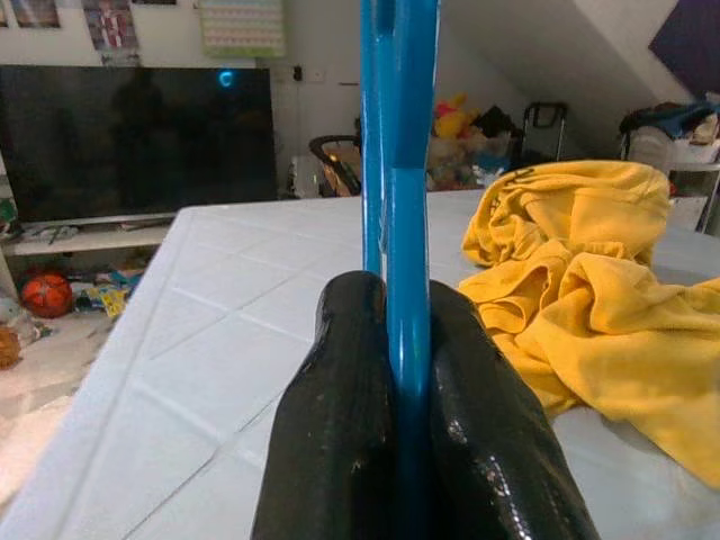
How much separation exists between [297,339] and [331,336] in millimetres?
296

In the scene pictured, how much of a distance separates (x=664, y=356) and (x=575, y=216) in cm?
17.7

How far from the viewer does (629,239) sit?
0.374 meters

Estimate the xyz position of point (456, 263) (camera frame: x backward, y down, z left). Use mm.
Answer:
(-523, -5, -104)

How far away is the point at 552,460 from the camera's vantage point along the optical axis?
5.7cm

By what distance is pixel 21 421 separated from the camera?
4.291 feet

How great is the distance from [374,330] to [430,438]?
0.018m

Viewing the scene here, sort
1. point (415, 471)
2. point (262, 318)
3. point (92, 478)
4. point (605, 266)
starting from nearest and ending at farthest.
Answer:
point (415, 471) → point (92, 478) → point (605, 266) → point (262, 318)

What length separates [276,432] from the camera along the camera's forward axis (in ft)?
0.200

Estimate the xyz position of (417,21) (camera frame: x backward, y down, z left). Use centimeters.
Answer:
(-6.9, -3.7, -0.8)

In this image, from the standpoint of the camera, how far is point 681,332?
0.266 meters

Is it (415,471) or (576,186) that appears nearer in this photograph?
(415,471)

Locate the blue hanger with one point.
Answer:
(401,169)

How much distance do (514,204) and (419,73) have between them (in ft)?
1.319

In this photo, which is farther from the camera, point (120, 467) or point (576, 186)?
point (576, 186)

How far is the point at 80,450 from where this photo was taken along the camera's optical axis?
24.3 cm

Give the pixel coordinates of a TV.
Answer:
(134, 134)

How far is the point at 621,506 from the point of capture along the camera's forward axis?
0.210 meters

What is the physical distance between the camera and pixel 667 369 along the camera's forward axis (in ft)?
0.831
